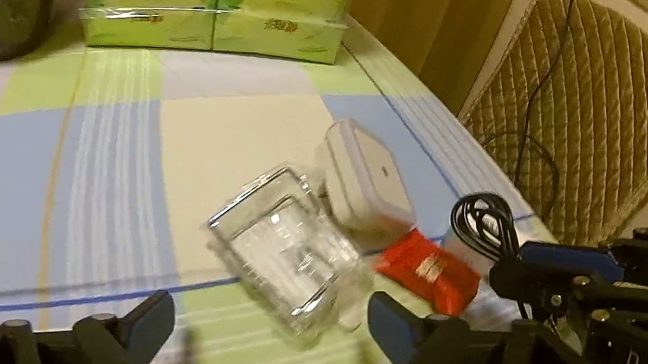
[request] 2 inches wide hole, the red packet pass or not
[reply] yes
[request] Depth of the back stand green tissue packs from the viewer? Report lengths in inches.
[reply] 13.7 inches
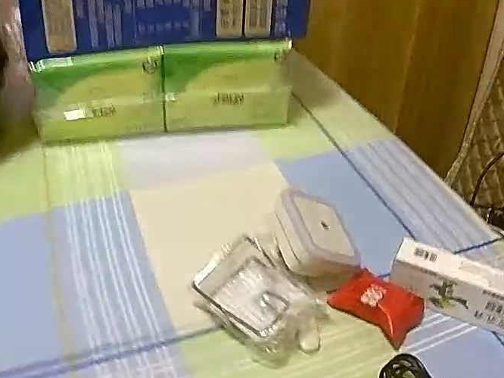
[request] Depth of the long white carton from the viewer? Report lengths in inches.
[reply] 15.5 inches
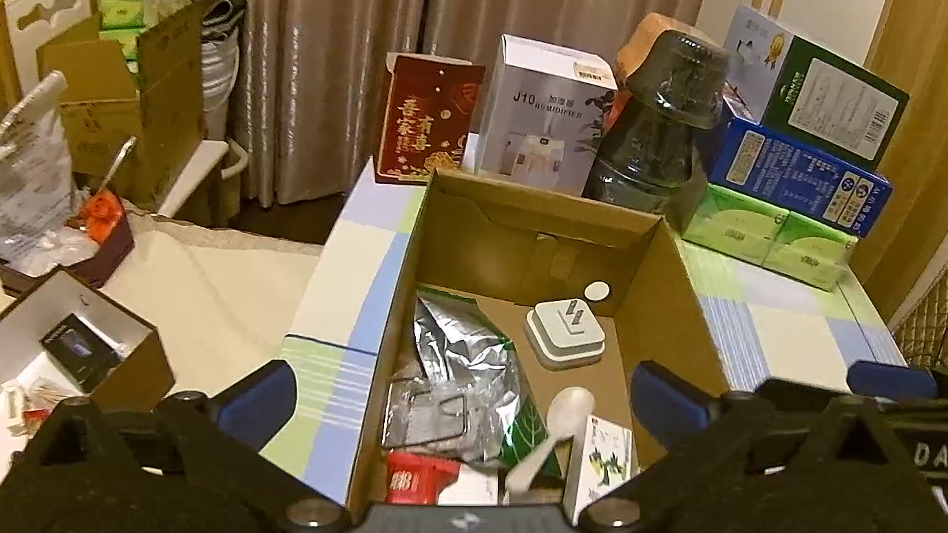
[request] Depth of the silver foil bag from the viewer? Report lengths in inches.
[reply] 15.3 inches
